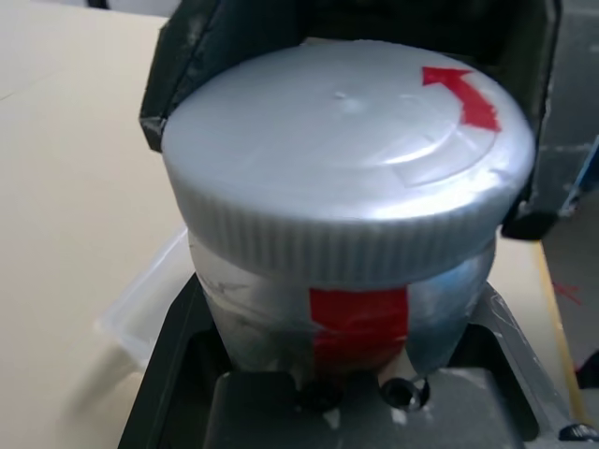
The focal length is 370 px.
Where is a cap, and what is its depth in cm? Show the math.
Location: (360, 163)
Edges: (167, 168), (533, 159)
Span in pixels = √((533 - 167)² + (168 - 159)²) = 366 px
Real span ≈ 5.9 cm
Depth = focal length · real span / span in pixels = 370 · 5.9 / 366 = 6.0 cm
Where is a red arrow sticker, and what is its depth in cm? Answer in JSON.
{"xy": [479, 114], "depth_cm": 6.4}
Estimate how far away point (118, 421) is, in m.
0.182
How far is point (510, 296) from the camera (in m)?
0.261
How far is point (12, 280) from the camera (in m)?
0.238
